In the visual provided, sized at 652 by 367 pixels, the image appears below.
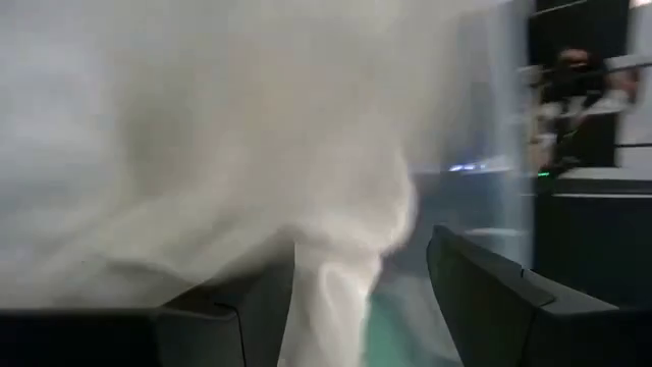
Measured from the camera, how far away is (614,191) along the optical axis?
5.121 feet

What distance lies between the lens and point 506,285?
65mm

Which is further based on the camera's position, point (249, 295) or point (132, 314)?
point (249, 295)

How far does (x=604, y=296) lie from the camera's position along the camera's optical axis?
4.704 ft

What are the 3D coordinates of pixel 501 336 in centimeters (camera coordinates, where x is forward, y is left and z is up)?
(6.6, -3.5, -3.0)

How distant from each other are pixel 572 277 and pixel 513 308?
186.2cm

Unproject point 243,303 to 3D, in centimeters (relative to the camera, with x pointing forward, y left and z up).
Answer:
(6.1, 1.6, -2.2)

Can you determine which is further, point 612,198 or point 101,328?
point 612,198

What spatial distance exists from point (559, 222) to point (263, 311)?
1924 millimetres

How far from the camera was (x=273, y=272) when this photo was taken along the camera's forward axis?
7.8 centimetres

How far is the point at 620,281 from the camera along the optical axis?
1417 mm

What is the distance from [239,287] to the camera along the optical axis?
0.216ft

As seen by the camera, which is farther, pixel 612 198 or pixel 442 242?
pixel 612 198

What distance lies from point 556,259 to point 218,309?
6.241ft

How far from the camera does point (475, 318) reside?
7.6cm

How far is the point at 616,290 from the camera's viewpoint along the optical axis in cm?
141.8

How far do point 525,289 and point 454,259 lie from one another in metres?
0.02
